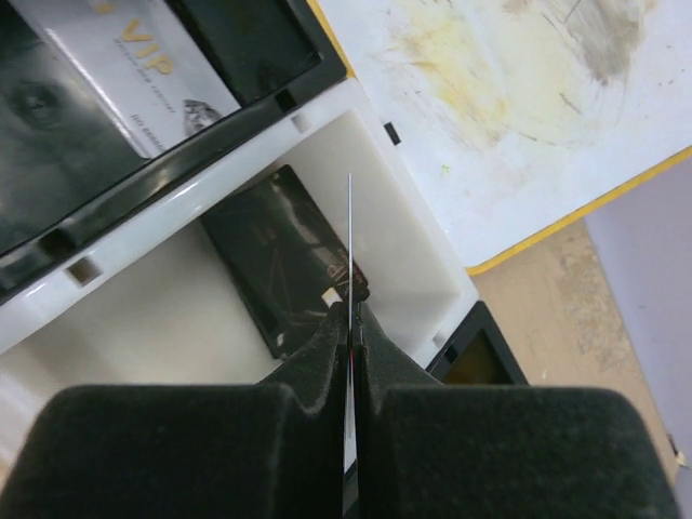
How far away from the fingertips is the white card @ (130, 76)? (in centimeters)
15.1
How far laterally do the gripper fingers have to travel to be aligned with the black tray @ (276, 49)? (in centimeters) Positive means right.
-3.2
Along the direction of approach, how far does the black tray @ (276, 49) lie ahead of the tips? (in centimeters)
10.7
